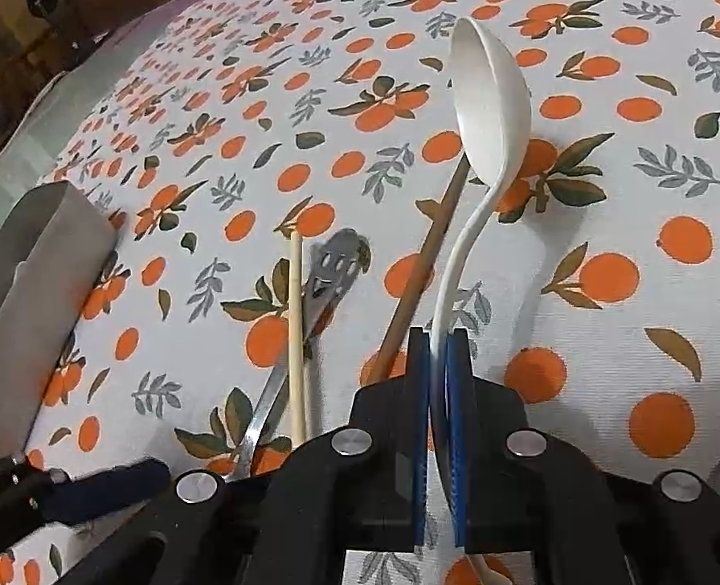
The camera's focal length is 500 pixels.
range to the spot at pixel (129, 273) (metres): 0.298
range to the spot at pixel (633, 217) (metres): 0.165
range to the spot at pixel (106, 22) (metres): 1.642
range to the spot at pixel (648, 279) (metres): 0.151
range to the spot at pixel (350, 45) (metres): 0.335
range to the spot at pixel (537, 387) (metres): 0.152
